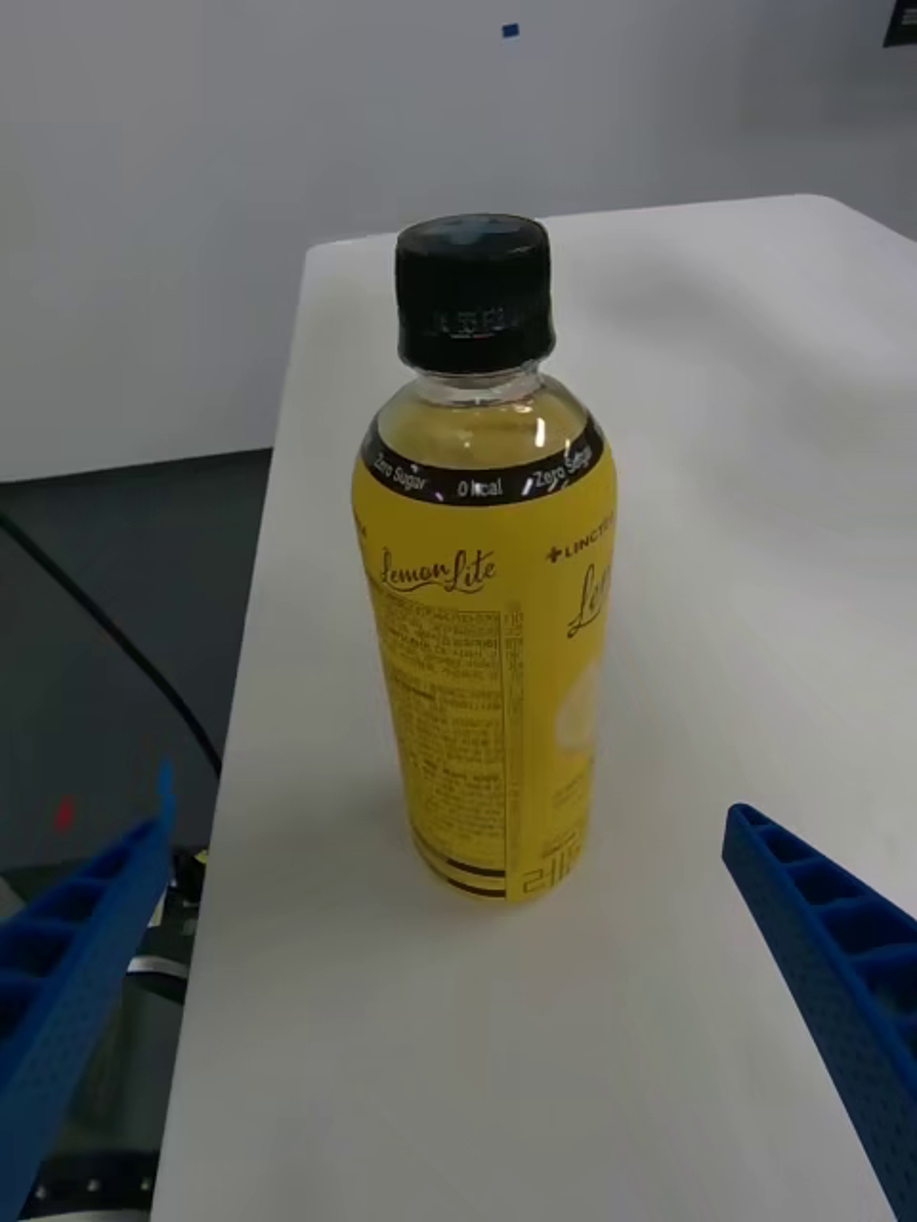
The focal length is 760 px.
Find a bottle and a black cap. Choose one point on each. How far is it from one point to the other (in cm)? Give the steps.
Bottle: pixel (490, 590), depth ≈ 16.0 cm
Black cap: pixel (474, 289), depth ≈ 13.5 cm
Offset across the image ≈ 5.4 cm
Depth offset = 16.0 - 13.5 = 2.5 cm
Total distance = sqrt(offset across the image^2 + depth offset^2) = sqrt(5.4^2 + 2.5^2) = 6.0 cm
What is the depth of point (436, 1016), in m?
0.225
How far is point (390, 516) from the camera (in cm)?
15.8
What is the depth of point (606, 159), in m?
1.541
